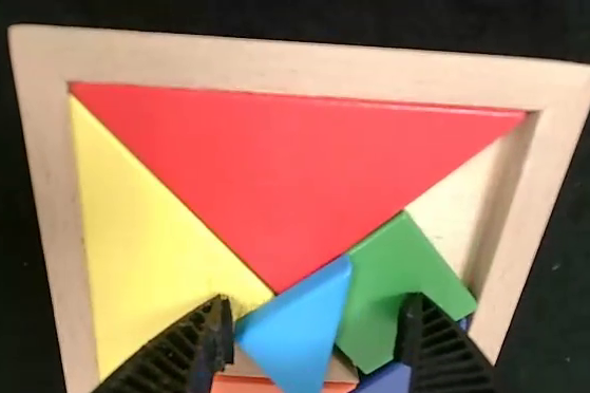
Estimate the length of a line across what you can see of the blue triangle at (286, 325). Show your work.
True size ≈ 2.3 cm
Edges: (248, 315), (335, 338)
Size in the image = √((335 - 248)² + (338 - 315)²) = 90 px
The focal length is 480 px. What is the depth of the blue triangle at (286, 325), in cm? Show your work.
Depth = focal length × true size / size in the image = 480 × 2.3 / 90 = 12.3 cm
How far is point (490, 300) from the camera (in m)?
0.124
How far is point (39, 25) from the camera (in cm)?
9.5
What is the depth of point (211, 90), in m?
0.100
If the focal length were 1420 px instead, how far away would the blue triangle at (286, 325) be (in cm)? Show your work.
Depth = focal length × true size / size in the image = 1420 × 2.3 / 90 = 36.3 cm
